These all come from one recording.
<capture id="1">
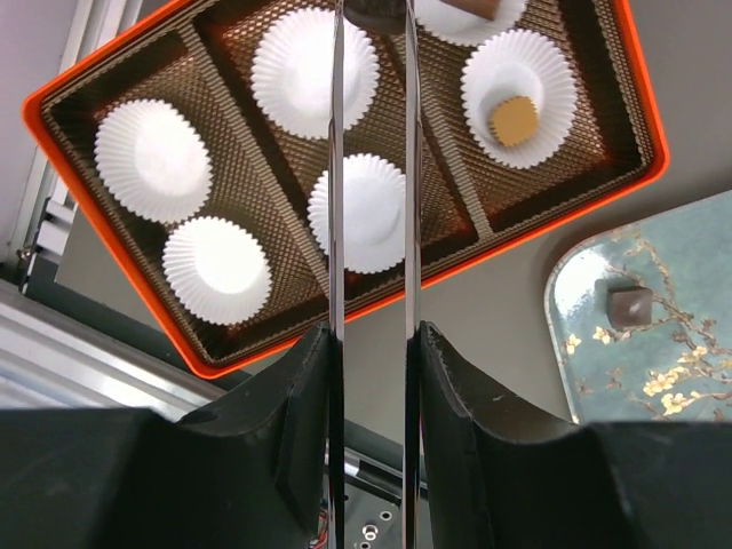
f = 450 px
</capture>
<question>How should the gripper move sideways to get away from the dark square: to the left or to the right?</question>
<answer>left</answer>
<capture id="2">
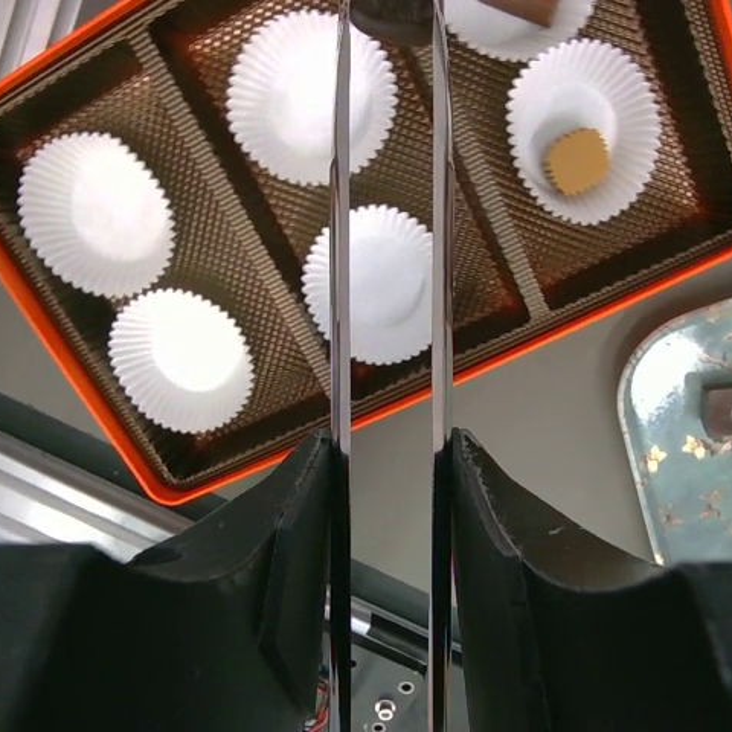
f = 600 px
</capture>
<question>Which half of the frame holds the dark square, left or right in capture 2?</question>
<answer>right</answer>
